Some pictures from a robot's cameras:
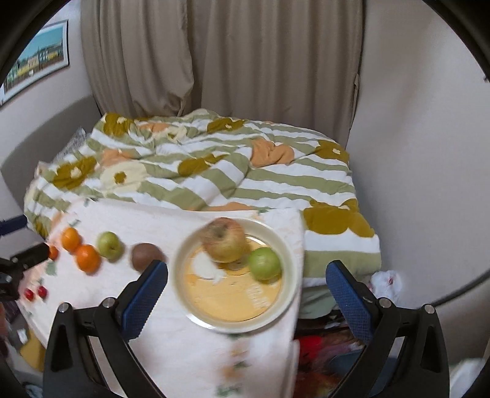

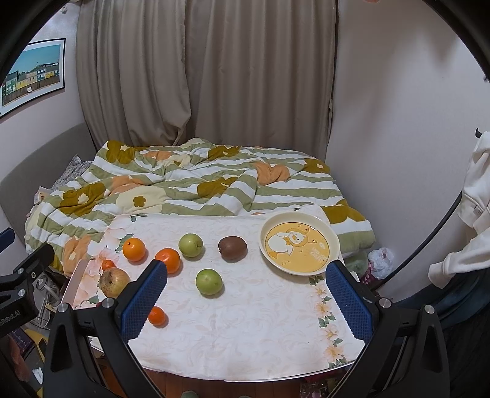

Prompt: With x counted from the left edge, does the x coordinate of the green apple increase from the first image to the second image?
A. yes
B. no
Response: A. yes

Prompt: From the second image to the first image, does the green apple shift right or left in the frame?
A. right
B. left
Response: B. left

